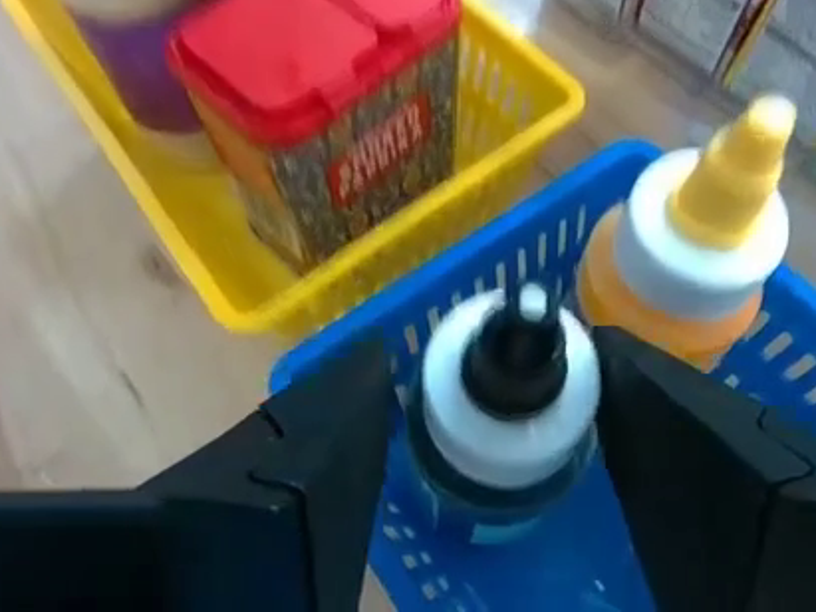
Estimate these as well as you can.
Prompt: Pulling the small bottle at [687, 247] to centre it in the picture: is the leading edge its left or right side?
Response: left

Prompt: In a NumPy image array indexed as img[row, col] with row 0 at the top, is the row index of the small bottle at [687, 247] smaller than that of the dark cap at [515, 356]?
Response: yes

Prompt: Excluding the object nearer the right edge of the view, which one remains, the dark cap at [515, 356] or the small bottle at [687, 247]?
Response: the dark cap

Prompt: Which of the dark cap at [515, 356] or the small bottle at [687, 247] survives longer if the picture is cropped downward from its top?
Response: the dark cap

